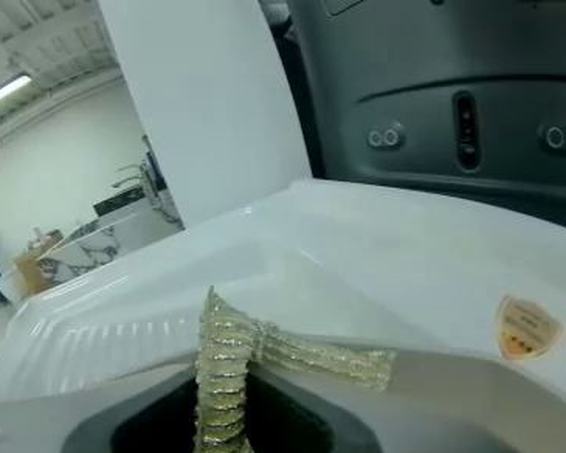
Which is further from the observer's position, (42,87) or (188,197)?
(42,87)

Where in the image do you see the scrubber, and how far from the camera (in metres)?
(222, 363), 0.085 metres

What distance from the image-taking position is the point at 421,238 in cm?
18.1

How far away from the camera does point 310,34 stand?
33.5 centimetres

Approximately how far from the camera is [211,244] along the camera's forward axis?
0.276 metres

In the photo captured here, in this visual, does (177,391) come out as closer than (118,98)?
Yes

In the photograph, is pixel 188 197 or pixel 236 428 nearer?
pixel 236 428

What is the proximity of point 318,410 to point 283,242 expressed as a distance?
0.198m

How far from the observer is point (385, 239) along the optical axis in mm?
197

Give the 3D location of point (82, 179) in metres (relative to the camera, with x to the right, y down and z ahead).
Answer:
(-2.884, -0.780, 2.633)

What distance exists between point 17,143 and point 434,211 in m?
4.468

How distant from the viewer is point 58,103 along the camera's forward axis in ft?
7.105

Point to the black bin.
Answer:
(458,38)

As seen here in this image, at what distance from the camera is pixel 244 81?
1.050 feet

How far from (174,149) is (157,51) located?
14.2cm

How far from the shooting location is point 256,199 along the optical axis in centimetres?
36.9

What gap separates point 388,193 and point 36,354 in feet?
1.305

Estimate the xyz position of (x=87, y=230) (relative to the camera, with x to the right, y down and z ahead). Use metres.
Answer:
(-0.786, 0.002, 0.741)

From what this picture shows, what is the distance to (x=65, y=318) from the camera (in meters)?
0.186
